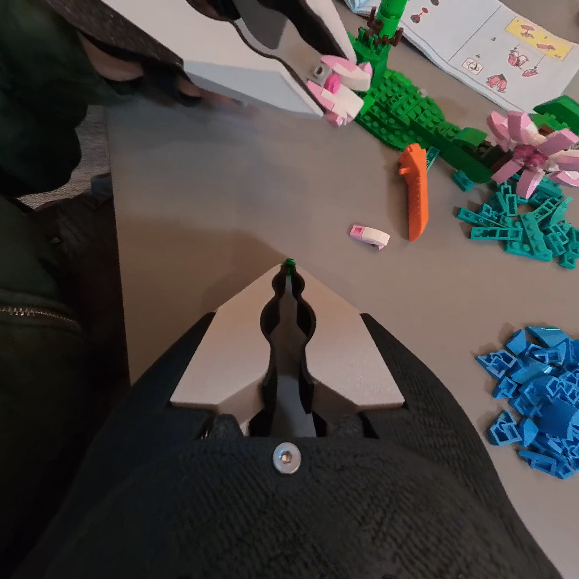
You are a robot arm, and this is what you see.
The distance from the camera to the grey table at (219, 194) is 166 mm.
From the viewpoint of this photo, the point at (400, 229) is 170 mm away.
The point at (396, 406) and the point at (245, 142) differ in depth, and the closer of them is the point at (396, 406).
Along the camera's viewing axis, the point at (574, 429) is 135 mm out.
The point at (177, 117) is at a depth of 181 mm.
From the lens, the point at (235, 108) is about 187 mm away.
In the real scene, the point at (245, 142) and the grey table at (219, 194) are separated by 48 mm, point to point.
